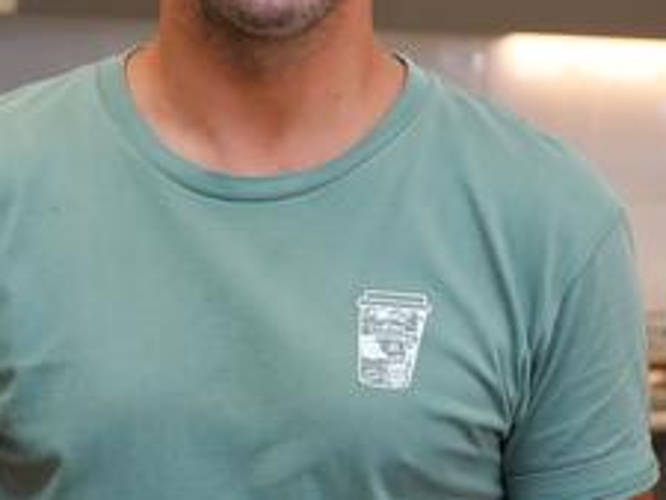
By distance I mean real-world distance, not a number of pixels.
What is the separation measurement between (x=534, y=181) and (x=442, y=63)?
290 centimetres

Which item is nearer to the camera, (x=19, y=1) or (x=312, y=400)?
(x=312, y=400)

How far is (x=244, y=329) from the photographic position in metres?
1.28

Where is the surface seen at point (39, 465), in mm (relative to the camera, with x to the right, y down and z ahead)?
(-171, 126, 1302)

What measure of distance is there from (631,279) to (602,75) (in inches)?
121

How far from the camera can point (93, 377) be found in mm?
1275

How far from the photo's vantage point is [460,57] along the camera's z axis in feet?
13.9

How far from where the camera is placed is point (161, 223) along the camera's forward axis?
51.7 inches

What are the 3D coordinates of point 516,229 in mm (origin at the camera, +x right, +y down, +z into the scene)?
(109, -12, 1324)

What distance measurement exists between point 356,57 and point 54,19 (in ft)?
7.72

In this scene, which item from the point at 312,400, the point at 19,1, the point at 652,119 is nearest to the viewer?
the point at 312,400

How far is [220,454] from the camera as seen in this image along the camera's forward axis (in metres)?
1.27

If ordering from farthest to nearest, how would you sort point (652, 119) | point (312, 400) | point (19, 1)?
1. point (652, 119)
2. point (19, 1)
3. point (312, 400)

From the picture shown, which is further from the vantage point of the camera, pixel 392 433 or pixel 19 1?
pixel 19 1

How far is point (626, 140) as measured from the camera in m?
4.49

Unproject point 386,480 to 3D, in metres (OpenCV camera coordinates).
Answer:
(0.03, 0.13, 1.28)

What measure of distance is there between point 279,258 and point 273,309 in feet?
0.11

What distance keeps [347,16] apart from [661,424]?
230 cm

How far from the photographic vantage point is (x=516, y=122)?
4.61 ft

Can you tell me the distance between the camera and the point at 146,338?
4.20ft

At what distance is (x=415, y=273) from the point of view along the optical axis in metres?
1.29
